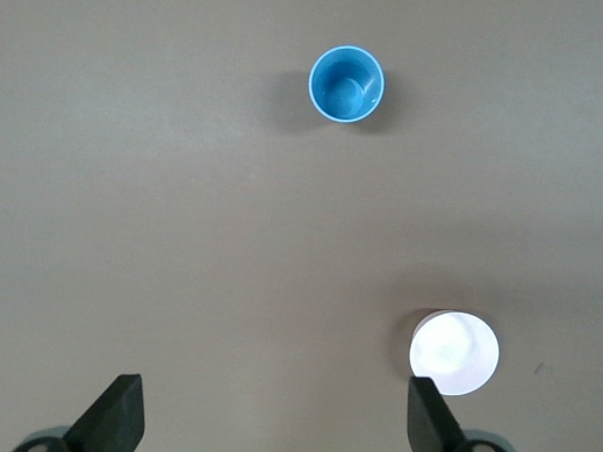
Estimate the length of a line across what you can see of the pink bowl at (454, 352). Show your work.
Actual span ≈ 12.8 cm
Opposite edges: (417, 326), (491, 376)
Span in pixels = √((491 - 417)² + (376 - 326)²) = 89 px
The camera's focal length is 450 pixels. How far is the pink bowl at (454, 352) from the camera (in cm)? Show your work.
Depth = focal length × actual span / span in pixels = 450 × 12.8 / 89 = 64.7 cm
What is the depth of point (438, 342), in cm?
64.9
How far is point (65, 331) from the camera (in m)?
0.68
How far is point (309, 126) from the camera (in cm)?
61.4
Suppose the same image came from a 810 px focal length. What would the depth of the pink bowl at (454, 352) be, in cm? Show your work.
Depth = focal length × actual span / span in pixels = 810 × 12.8 / 89 = 116.5 cm
